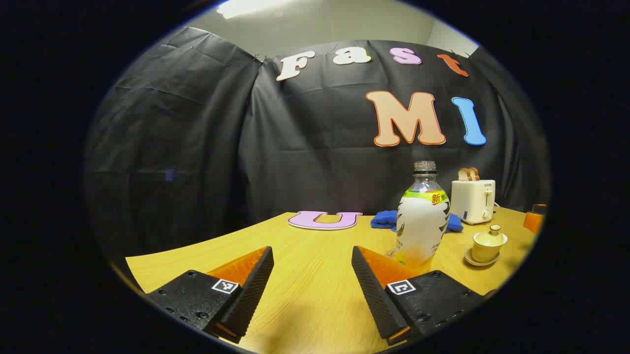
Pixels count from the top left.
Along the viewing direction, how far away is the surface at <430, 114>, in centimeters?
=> 76.4 centimeters
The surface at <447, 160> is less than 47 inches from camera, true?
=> yes
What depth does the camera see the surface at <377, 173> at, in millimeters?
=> 894 millimeters
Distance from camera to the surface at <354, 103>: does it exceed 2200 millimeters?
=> no
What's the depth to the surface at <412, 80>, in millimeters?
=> 767 millimeters
